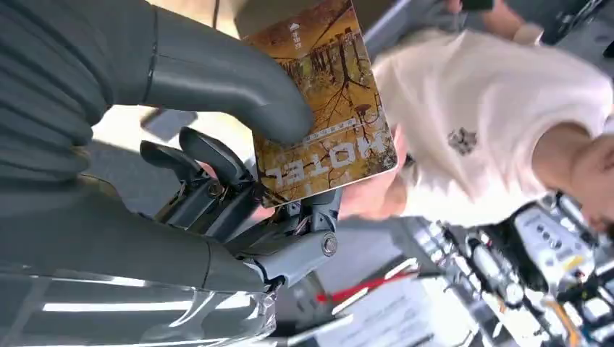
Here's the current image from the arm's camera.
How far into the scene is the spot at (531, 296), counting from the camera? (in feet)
about 5.7 ft
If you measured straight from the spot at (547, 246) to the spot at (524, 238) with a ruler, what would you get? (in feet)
about 0.4 ft
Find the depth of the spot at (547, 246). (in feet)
about 5.6 ft
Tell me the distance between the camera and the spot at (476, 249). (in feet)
about 5.8 ft
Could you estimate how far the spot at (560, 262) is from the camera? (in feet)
about 5.5 ft
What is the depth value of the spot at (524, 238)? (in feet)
about 5.7 ft
